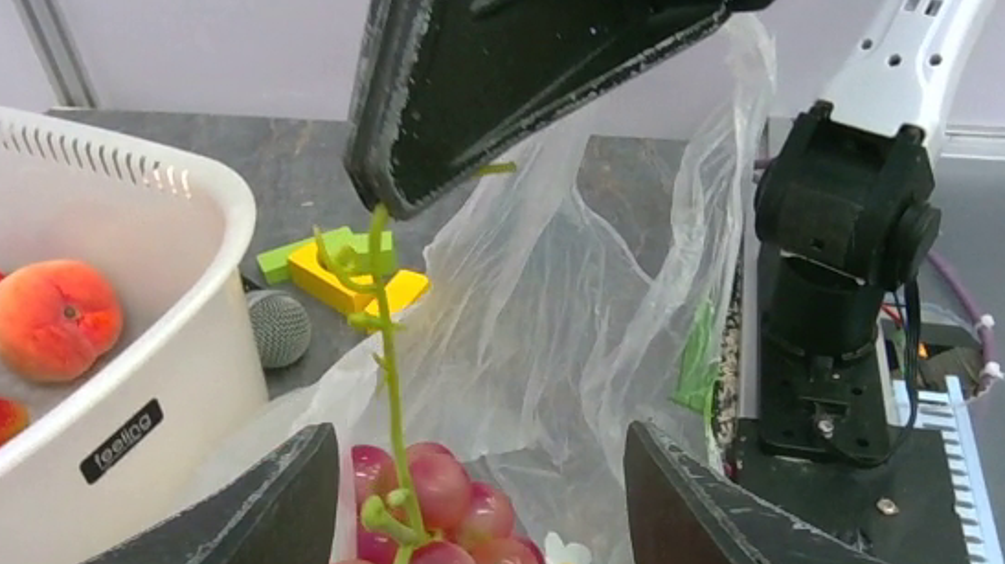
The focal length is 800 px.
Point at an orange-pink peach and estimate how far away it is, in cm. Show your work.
Location: (54, 309)
Opposite edges: (3, 363), (100, 274)
Size in the image = sqrt((100 - 3)^2 + (363 - 274)^2) = 132 px
Physical size: about 7.8 cm
Distance = focal length * physical size / size in the image = 800 * 7.8 / 132 = 47.3 cm
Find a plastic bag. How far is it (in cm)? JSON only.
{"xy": [546, 331], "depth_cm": 35.0}
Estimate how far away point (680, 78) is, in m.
0.722
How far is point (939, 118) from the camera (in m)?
0.395
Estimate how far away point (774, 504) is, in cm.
42.1
